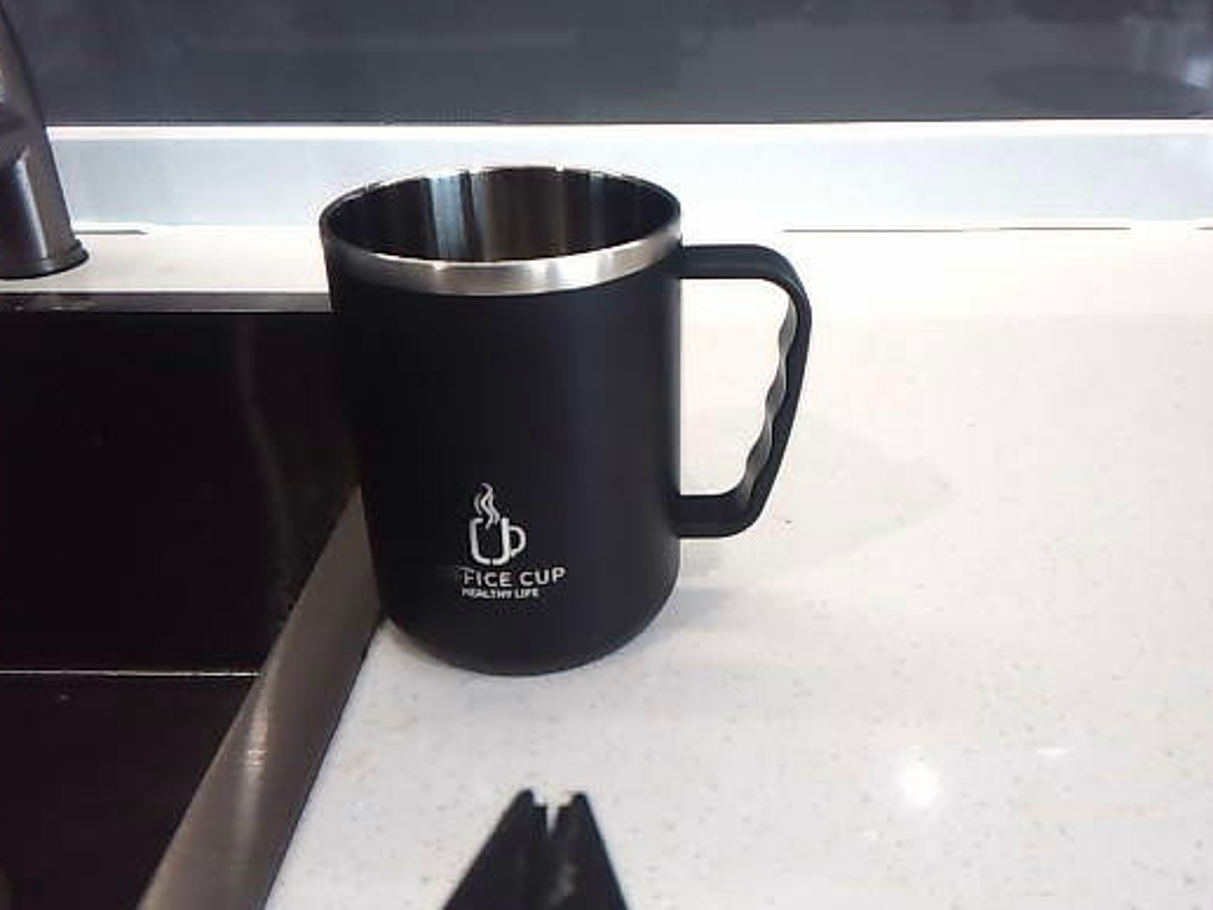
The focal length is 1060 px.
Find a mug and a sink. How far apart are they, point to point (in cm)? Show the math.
Mug: pixel (510, 420), depth ≈ 23.0 cm
Sink: pixel (80, 486), depth ≈ 50.2 cm
Offset across the image ≈ 24.0 cm
Depth offset = 50.2 − 23.0 = 27.2 cm
Straight-line distance = √(offset across the image² + depth offset²) = √(24.0² + 27.2²) = 36.3 cm
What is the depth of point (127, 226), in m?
0.599
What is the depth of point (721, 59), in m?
0.582
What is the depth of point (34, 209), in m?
0.528
